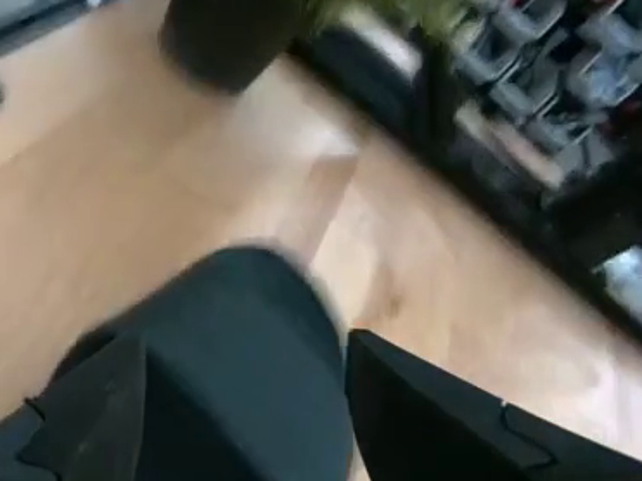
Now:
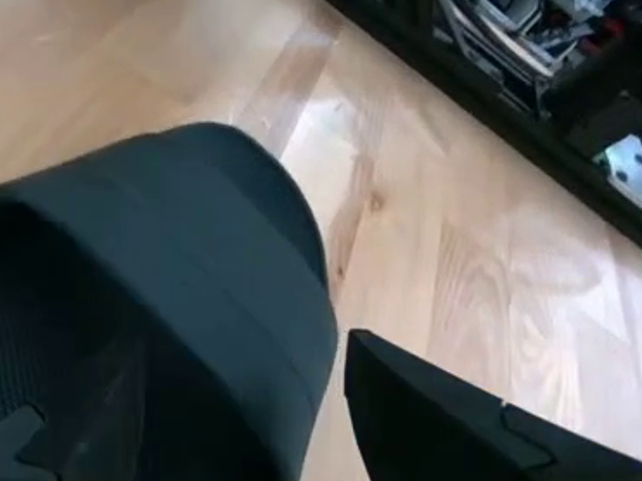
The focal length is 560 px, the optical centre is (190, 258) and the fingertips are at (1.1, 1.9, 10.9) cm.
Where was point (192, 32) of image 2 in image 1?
[239, 147]
